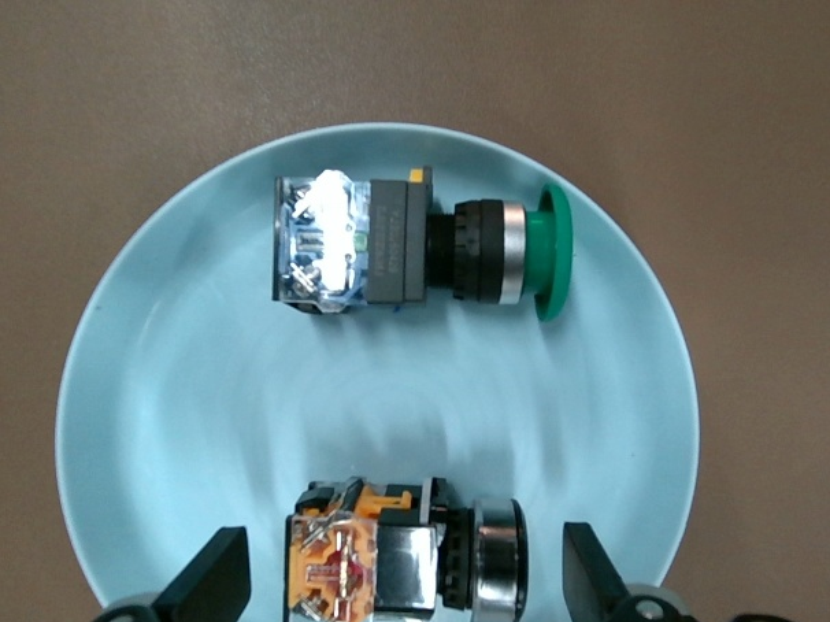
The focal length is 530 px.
| lateral move to align with the orange switch at column 358, row 565 | Left 13 mm. |
| TCP correction for the light blue plate at column 165, row 410 | Left 76 mm, then up 39 mm. |
| range to the light blue plate at column 165, row 410 | 165 mm. |
